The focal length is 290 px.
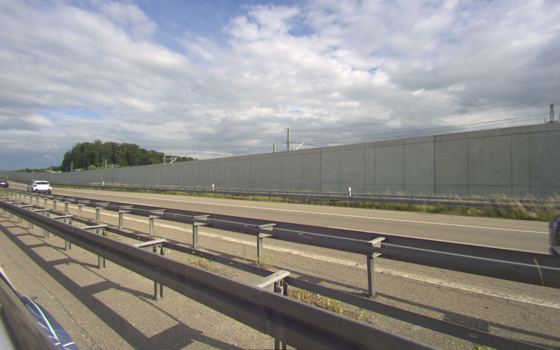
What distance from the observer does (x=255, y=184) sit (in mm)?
34429

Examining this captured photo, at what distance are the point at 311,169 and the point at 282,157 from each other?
4.10 metres

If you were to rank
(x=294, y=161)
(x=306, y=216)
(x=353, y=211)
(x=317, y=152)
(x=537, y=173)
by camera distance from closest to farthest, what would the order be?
(x=306, y=216) → (x=353, y=211) → (x=537, y=173) → (x=317, y=152) → (x=294, y=161)

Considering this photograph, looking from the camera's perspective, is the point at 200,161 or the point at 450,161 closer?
the point at 450,161

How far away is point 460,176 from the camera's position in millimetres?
20765

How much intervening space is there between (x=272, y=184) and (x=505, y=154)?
20.7 metres

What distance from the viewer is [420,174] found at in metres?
22.5

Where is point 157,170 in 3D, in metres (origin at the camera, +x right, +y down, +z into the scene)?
(-19.67, -0.52, 48.22)

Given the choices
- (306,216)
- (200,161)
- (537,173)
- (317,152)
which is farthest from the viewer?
(200,161)

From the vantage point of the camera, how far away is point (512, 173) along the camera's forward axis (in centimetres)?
1884

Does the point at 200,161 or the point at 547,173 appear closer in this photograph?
the point at 547,173

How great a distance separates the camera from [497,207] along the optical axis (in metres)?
14.8

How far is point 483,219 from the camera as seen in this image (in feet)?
42.8

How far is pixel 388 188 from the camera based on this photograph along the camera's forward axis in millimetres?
24095

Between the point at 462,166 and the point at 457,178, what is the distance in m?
0.87

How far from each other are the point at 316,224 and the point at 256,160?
24053mm

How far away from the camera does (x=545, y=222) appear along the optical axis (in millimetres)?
12373

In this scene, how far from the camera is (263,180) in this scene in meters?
33.5

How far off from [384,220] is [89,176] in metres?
68.1

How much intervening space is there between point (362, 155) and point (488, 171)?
29.8 feet

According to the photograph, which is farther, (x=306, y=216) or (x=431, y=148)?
(x=431, y=148)

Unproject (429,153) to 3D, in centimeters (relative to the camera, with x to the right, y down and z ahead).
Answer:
(1167, -148, 2210)

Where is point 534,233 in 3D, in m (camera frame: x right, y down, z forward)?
(8.00, 1.78, 9.00)
